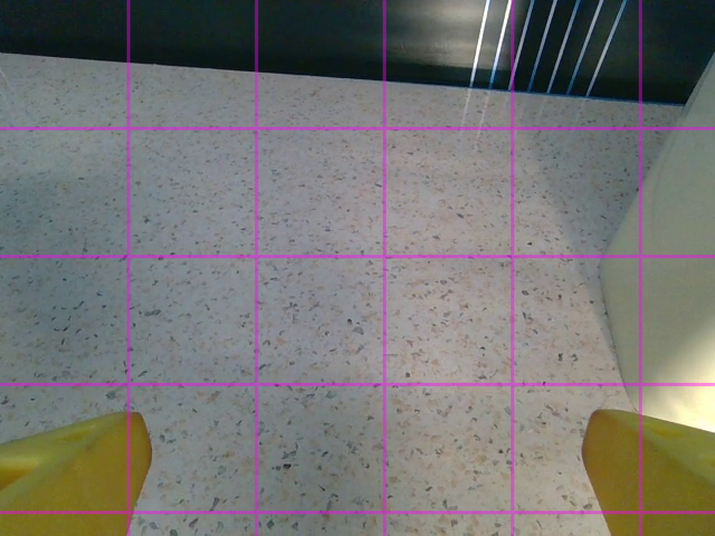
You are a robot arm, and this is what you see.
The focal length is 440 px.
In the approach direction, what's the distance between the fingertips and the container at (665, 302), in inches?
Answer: Approx. 3.2 inches
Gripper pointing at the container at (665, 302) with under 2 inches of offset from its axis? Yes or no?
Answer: No
